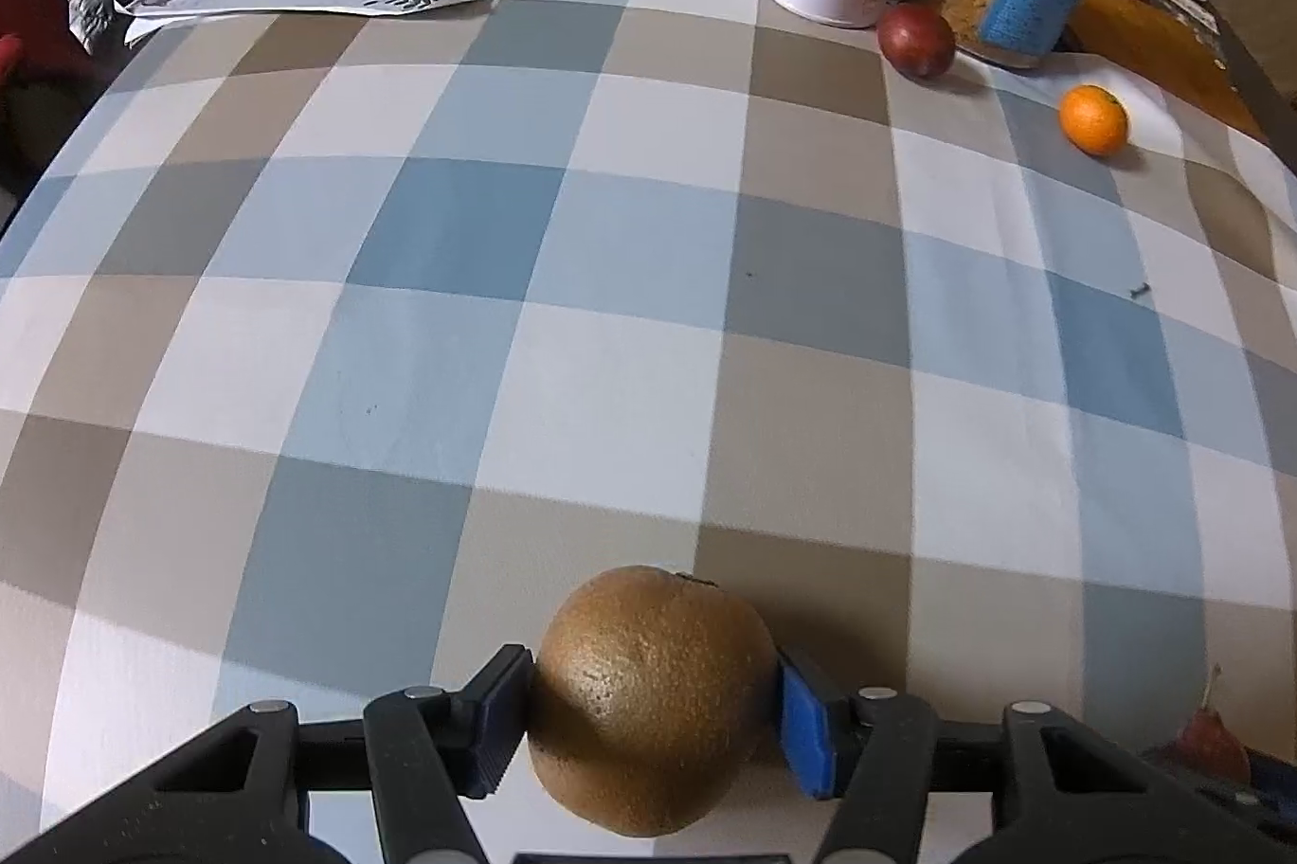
For this image, determine the depth of the brown kiwi. A rough figure will do. Use a full sentence. In this image, the depth of the brown kiwi is roughly 126 millimetres.
Would the brown kiwi go between two walls 20 millimetres apart? (Y/N) N
Depth reading at the desk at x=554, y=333? A rough figure will do. Use a full sentence. The estimated depth of the desk from the camera is 215 millimetres.
